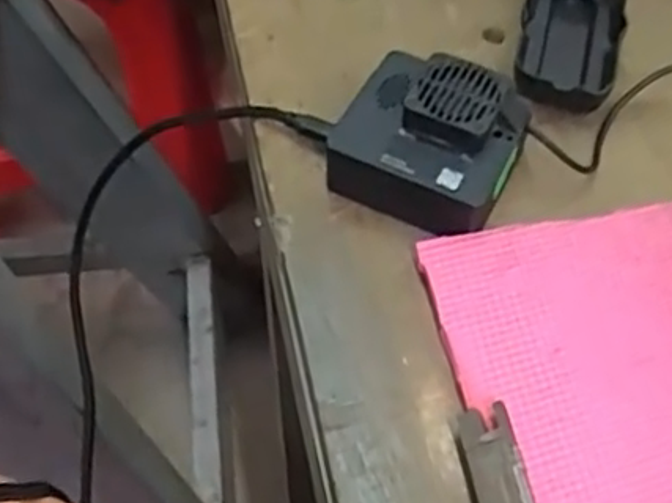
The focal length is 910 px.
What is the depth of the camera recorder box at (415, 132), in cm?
42.4
